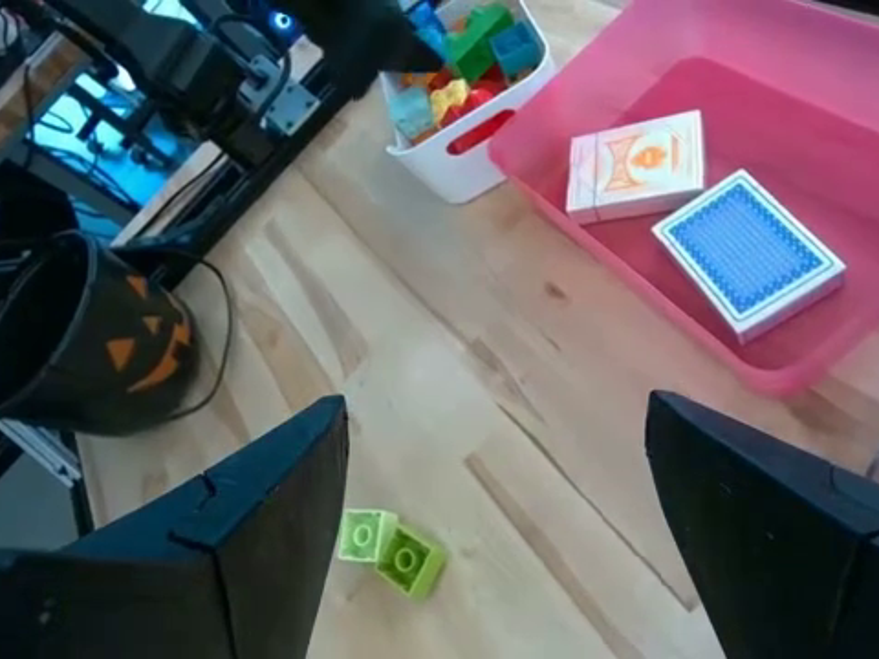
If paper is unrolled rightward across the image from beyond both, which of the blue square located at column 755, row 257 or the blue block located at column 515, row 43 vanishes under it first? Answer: The blue block
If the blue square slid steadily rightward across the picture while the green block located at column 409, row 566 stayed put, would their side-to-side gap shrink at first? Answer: No
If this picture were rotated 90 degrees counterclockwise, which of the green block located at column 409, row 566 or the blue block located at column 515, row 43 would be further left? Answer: The blue block
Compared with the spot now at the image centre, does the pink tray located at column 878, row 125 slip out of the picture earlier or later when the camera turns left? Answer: Earlier
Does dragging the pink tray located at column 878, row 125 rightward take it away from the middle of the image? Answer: Yes
